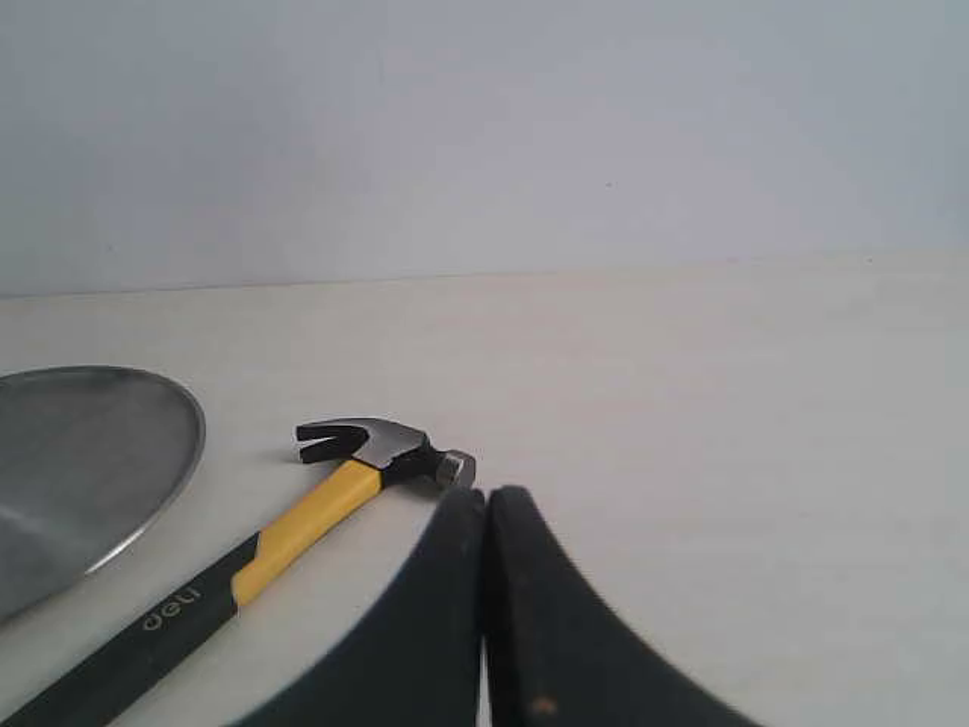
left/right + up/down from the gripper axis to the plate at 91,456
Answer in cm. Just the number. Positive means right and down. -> -24.0, 16.1
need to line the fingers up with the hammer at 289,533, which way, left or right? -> left
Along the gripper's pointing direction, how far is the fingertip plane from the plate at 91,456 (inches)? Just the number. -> 12.3
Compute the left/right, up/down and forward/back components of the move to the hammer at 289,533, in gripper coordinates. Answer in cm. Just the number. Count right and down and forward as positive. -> -9.6, 15.2, 21.8
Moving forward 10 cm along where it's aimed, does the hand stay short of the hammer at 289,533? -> Yep.
